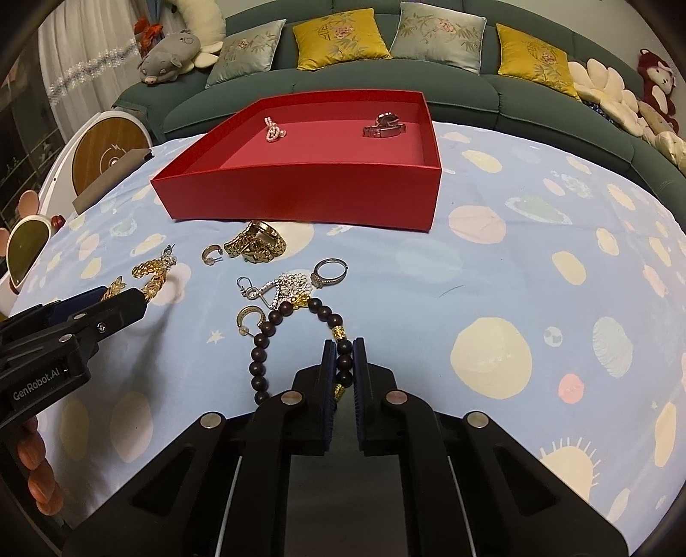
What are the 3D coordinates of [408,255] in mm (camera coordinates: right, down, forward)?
(42, -15, 165)

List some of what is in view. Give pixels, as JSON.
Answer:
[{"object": "dark bead bracelet", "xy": [300, 343]}]

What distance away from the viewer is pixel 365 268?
162 millimetres

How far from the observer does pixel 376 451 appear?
0.204ft

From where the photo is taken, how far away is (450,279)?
0.493 ft

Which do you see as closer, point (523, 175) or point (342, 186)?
point (342, 186)

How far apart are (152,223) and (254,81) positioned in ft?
3.21

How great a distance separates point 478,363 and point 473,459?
78mm

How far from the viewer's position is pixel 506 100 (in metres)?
0.59

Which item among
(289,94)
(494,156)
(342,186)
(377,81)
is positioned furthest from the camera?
(377,81)

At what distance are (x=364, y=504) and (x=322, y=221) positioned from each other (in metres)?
0.18

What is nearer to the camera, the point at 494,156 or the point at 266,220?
the point at 266,220

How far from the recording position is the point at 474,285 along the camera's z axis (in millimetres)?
146

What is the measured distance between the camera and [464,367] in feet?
0.38

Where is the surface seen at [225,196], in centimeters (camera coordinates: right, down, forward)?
(-9.1, -6.4, 18.4)

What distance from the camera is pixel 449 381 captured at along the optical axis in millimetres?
113

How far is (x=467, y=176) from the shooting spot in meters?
0.22

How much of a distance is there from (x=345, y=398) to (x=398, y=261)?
0.09 metres
